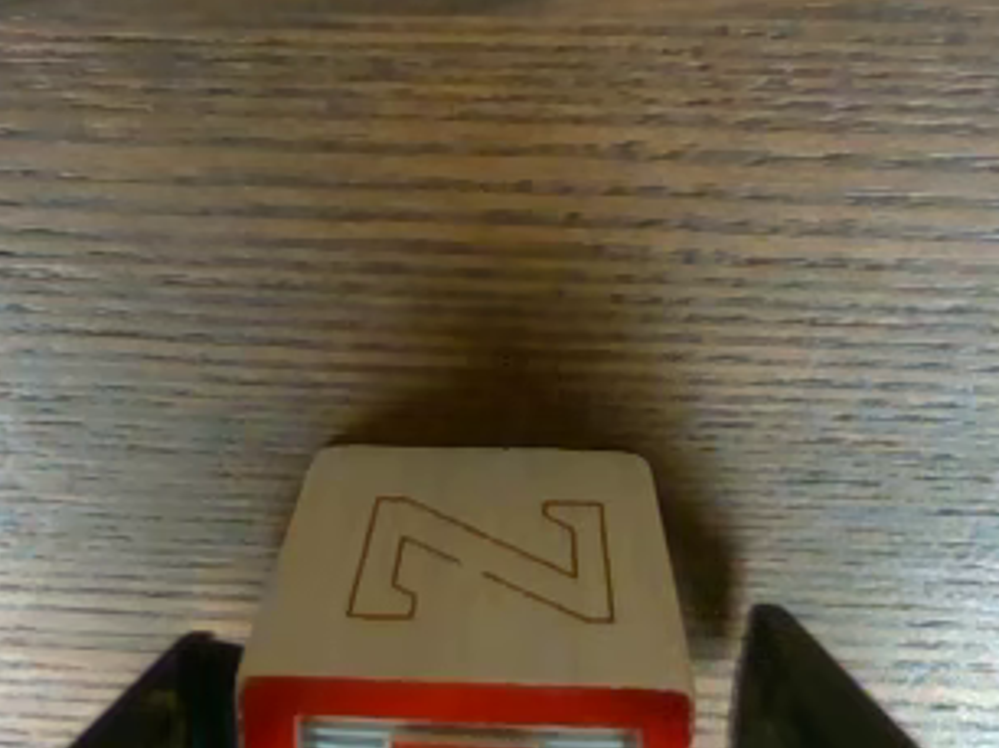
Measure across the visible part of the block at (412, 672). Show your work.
Actual span ~ 3.0 cm
Edges: (243, 672), (690, 672)
Span in the image = 690 - 243 = 447 px
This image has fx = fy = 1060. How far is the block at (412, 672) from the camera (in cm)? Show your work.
Depth = focal length * actual span / span in the image = 1060 * 3.0 / 447 = 7.1 cm
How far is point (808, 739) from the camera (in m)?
0.07
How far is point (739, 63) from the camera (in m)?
0.08
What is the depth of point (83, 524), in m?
0.10
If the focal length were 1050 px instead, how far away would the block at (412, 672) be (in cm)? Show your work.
Depth = focal length * actual span / span in the image = 1050 * 3.0 / 447 = 7.0 cm
